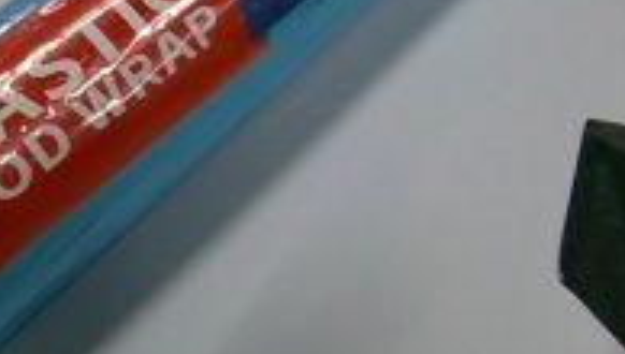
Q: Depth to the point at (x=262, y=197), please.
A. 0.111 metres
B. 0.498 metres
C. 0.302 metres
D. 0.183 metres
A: D
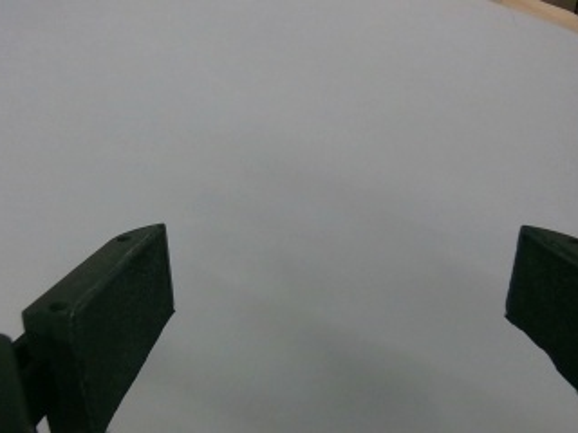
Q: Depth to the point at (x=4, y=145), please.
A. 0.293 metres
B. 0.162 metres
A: B
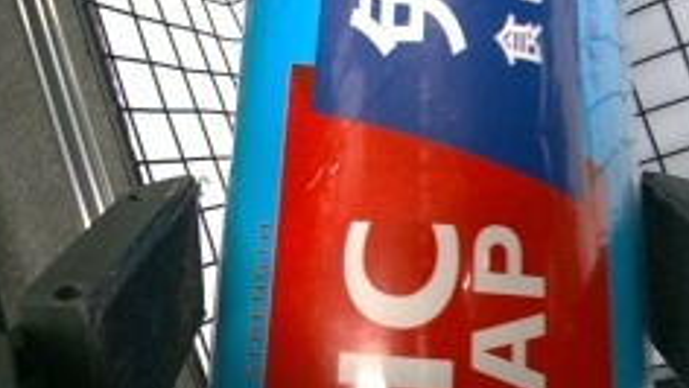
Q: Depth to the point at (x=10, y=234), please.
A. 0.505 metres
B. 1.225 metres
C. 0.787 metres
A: B
